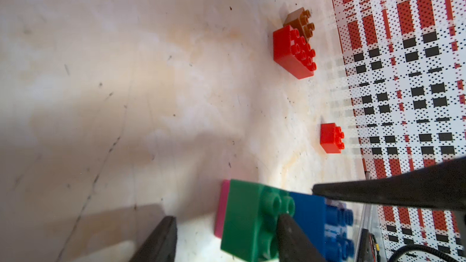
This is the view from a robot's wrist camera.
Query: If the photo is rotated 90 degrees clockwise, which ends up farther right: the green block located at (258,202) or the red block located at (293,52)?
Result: the red block
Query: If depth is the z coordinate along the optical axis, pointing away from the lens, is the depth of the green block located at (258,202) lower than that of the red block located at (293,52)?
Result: yes
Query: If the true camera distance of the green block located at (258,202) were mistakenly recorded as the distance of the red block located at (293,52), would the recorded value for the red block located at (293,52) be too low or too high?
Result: too low
